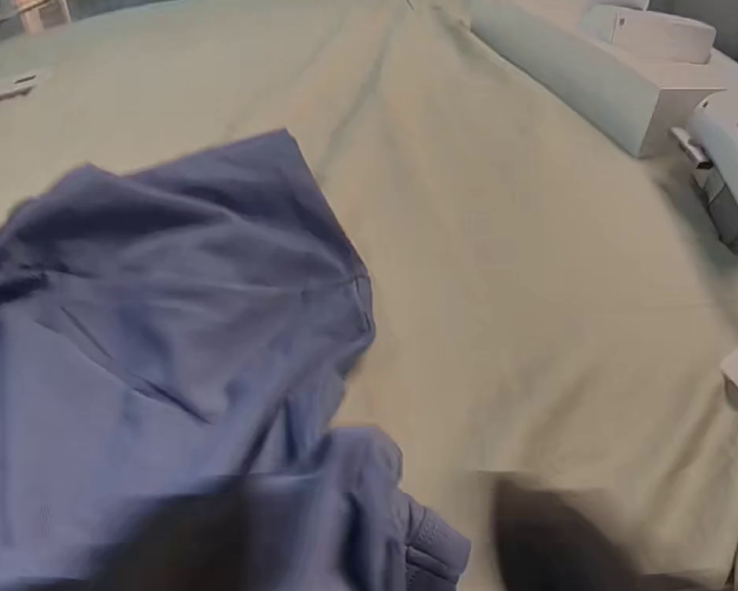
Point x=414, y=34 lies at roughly 417 mm from the camera.
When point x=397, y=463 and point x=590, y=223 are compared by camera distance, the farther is point x=590, y=223.
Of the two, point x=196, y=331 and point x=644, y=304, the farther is point x=644, y=304.
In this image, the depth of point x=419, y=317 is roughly 180 mm.
